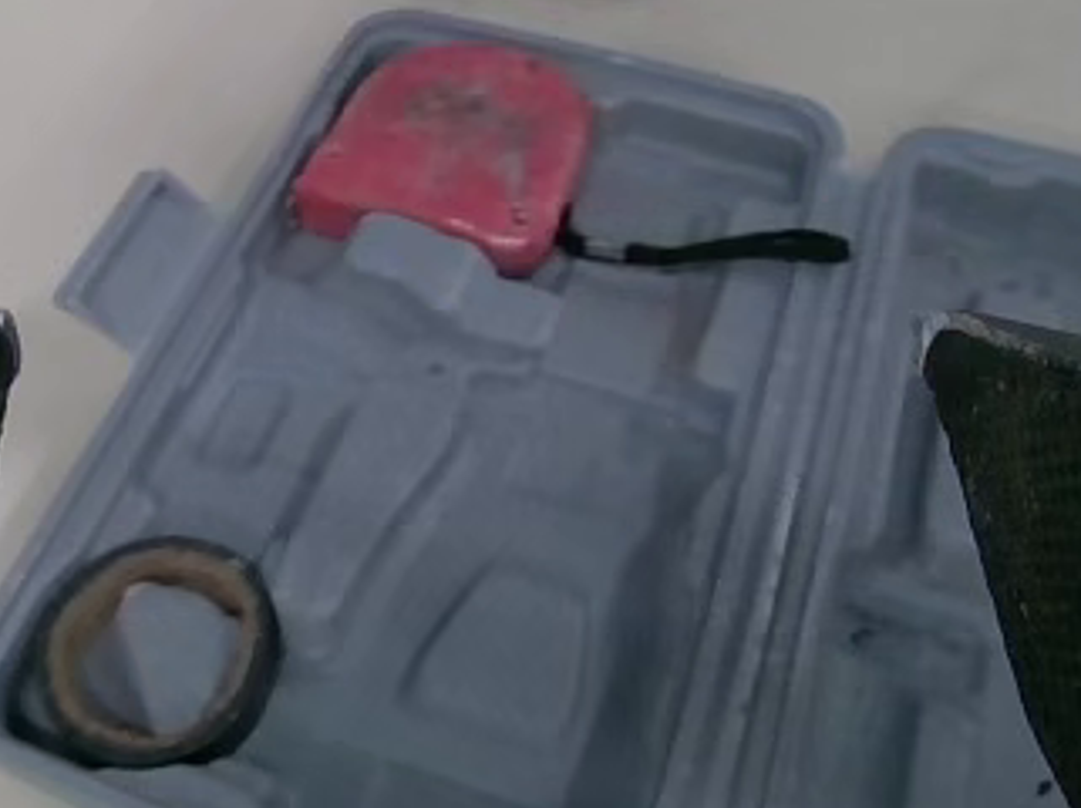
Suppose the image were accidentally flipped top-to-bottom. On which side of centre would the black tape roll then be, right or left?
Left.

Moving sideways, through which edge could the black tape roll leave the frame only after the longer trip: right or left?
Right.

